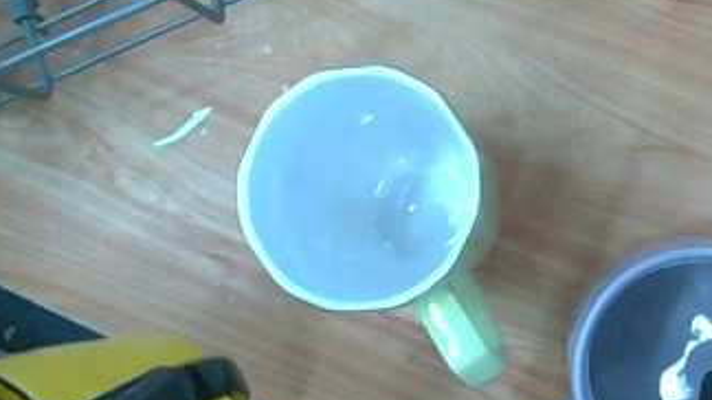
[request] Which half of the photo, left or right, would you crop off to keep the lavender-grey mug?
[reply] left
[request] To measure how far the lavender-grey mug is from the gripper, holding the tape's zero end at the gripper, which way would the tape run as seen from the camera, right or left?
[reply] right
